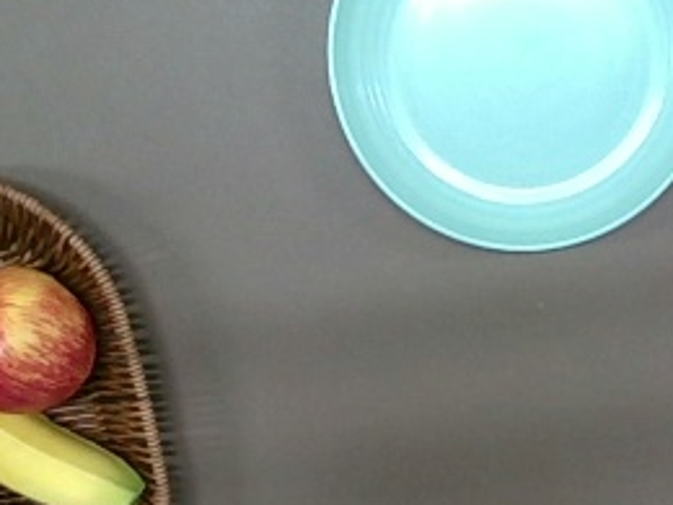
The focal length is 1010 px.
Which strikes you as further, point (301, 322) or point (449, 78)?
point (301, 322)

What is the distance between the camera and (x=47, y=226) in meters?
0.55

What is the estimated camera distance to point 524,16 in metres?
0.52

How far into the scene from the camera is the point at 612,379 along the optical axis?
1.792 feet

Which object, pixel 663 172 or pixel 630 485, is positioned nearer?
pixel 663 172

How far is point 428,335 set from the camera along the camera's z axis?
55.7 cm

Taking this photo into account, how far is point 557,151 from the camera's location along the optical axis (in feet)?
1.73

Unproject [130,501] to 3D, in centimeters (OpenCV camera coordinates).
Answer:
(-10.9, 13.4, 55.4)

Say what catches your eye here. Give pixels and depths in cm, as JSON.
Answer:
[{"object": "plate", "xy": [521, 47], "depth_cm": 52.2}]

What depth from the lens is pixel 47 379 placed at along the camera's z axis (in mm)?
528

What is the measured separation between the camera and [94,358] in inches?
21.98

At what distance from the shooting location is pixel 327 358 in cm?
56.7

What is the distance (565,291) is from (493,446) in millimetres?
99

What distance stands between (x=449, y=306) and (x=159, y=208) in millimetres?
166

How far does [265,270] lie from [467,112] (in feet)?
0.46

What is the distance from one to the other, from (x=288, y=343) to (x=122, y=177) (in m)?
0.12

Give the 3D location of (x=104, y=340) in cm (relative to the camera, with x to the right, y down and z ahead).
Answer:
(-12.2, 4.8, 56.2)
